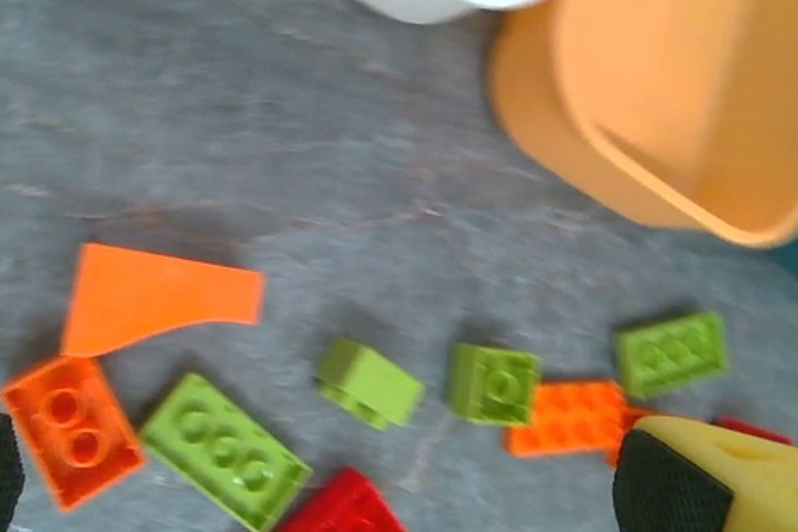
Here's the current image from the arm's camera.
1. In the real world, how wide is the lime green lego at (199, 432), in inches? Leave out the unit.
1.2
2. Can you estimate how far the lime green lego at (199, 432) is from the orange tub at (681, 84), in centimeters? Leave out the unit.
31.0
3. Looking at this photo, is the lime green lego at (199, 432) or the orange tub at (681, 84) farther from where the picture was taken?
orange tub
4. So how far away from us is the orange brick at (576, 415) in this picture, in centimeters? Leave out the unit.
31.8
